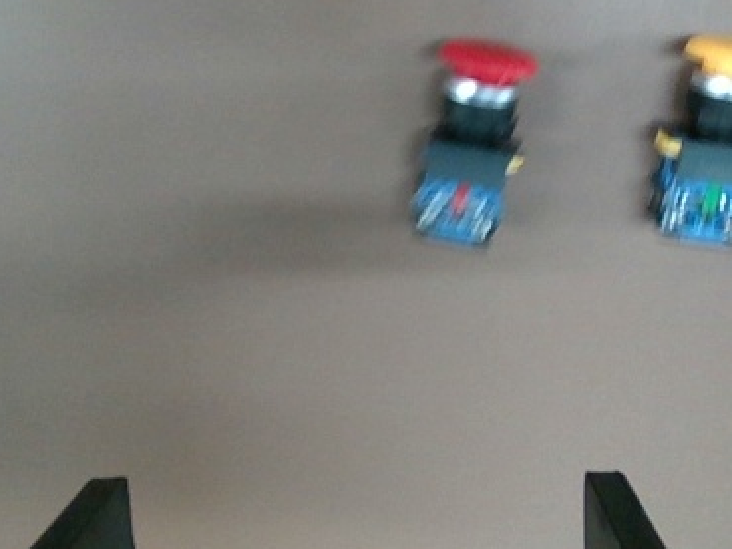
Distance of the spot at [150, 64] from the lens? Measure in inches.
12.7 inches.
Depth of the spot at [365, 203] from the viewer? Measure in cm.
Approximately 33.7 centimeters.
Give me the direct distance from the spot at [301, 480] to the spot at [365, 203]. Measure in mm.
Estimated: 151 millimeters.
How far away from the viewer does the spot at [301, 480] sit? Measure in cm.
39.9 centimeters.
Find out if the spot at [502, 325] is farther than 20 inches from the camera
nope
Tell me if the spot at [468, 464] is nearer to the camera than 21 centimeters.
nope
